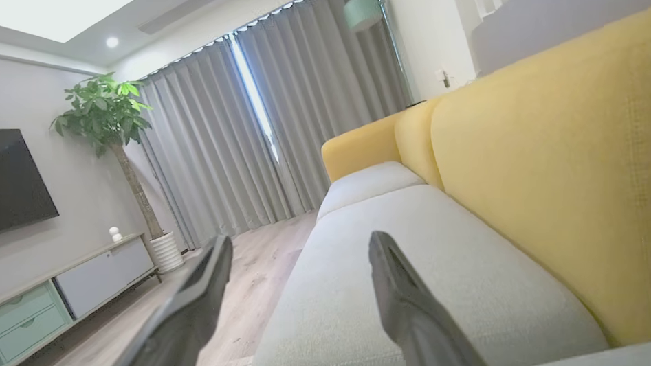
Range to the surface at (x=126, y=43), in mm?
3441 millimeters.
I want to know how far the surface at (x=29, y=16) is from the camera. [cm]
246.7 centimeters.
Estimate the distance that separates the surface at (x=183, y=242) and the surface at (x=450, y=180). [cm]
344.8 centimeters.
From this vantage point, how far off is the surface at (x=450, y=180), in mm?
1292 millimeters.
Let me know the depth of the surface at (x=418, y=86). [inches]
116.5 inches.
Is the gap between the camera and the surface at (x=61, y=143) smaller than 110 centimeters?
No.
